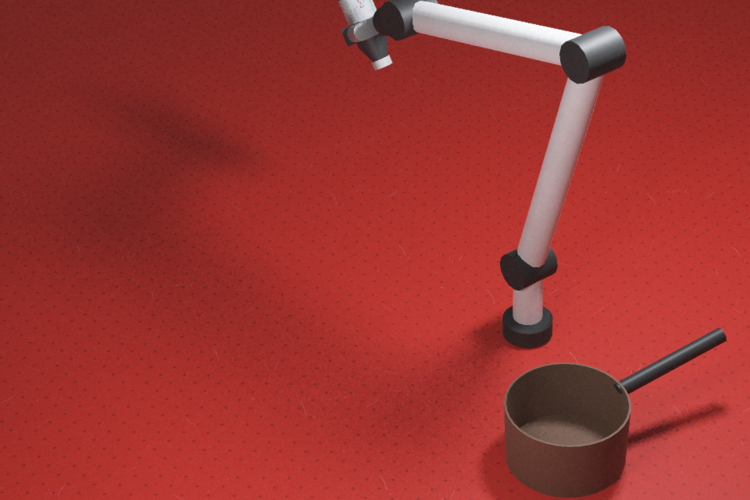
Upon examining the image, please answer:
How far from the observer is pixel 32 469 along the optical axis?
2.288m

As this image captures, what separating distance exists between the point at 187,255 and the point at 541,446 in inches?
30.74

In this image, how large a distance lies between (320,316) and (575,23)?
3.368 ft

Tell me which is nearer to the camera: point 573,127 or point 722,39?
point 573,127

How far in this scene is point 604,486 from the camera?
2.210 m

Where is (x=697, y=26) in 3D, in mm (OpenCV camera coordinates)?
(632, -437, 3231)

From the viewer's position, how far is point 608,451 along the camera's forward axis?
7.128ft

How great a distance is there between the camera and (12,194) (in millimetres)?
2848

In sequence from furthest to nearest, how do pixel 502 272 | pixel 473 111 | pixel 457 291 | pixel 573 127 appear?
pixel 473 111
pixel 457 291
pixel 502 272
pixel 573 127

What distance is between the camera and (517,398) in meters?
2.276

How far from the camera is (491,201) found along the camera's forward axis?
9.102 ft

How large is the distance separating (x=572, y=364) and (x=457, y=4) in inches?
49.52

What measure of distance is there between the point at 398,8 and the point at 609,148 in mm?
742

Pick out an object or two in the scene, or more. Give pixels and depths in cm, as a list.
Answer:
- pot (578, 419): 232.3 cm

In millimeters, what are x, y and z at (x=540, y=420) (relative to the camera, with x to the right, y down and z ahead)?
(233, 241, 2323)

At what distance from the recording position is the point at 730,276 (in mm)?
2582

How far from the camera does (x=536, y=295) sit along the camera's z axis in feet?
7.935

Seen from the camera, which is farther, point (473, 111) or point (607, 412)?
point (473, 111)
